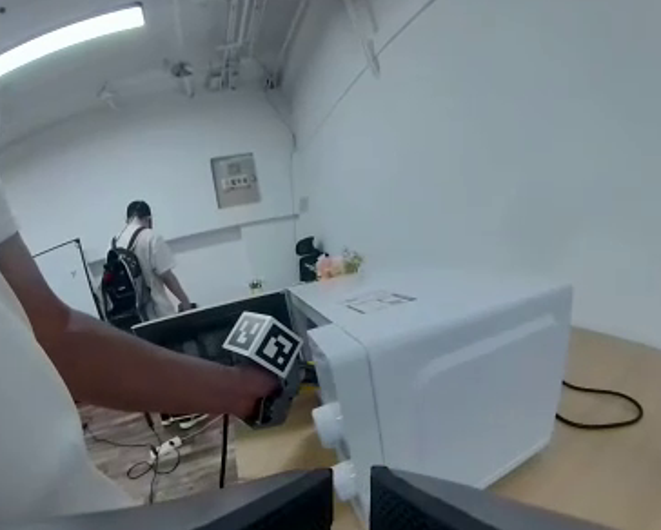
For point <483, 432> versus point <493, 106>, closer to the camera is point <483, 432>.
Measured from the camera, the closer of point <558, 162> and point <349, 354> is point <349, 354>.
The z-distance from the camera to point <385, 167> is 1.537 meters.
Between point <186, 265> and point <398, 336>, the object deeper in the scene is point <186, 265>.
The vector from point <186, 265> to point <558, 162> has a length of 2.859 meters.
